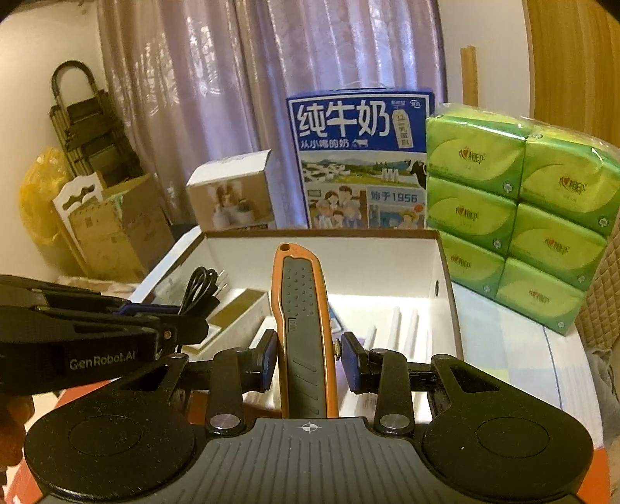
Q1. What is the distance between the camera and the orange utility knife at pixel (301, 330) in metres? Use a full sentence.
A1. In camera coordinates, the orange utility knife at pixel (301, 330) has a depth of 0.139 m.

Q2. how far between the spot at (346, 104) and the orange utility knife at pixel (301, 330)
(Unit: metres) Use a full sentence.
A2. The real-world distance between the spot at (346, 104) and the orange utility knife at pixel (301, 330) is approximately 0.361 m.

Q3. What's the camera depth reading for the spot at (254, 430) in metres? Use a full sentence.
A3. The spot at (254, 430) sits 0.055 m from the camera.

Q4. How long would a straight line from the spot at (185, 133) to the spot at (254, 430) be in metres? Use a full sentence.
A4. Measured point to point, the spot at (185, 133) and the spot at (254, 430) are 1.688 m apart.

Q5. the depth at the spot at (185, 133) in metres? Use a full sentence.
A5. As far as I can tell, the spot at (185, 133) is 1.383 m from the camera.

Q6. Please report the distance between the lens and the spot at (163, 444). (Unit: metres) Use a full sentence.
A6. The range from the camera to the spot at (163, 444) is 0.046 m.

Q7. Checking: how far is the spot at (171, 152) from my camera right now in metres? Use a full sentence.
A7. The camera sees the spot at (171, 152) at a depth of 1.474 m.

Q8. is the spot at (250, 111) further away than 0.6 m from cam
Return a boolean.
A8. True

